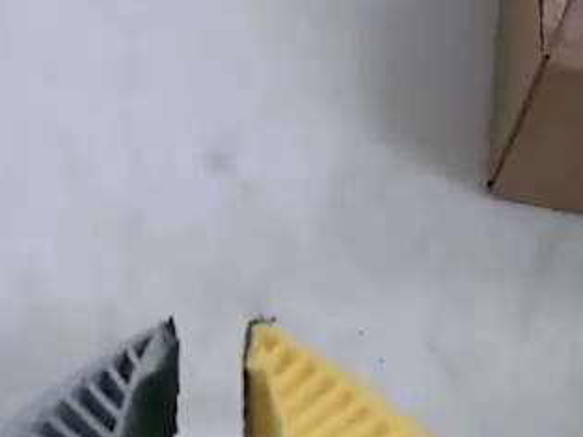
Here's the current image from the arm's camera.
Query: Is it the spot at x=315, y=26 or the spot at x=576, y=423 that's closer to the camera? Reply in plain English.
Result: Of the spot at x=315, y=26 and the spot at x=576, y=423, nearest the camera position is the spot at x=576, y=423.
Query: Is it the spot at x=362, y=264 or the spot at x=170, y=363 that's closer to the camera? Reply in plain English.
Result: Of the spot at x=362, y=264 and the spot at x=170, y=363, nearest the camera position is the spot at x=170, y=363.
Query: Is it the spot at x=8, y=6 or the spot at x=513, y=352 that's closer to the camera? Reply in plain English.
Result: Of the spot at x=8, y=6 and the spot at x=513, y=352, nearest the camera position is the spot at x=513, y=352.
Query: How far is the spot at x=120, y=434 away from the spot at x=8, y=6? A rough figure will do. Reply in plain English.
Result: The spot at x=120, y=434 and the spot at x=8, y=6 sit about 0.18 m from each other.
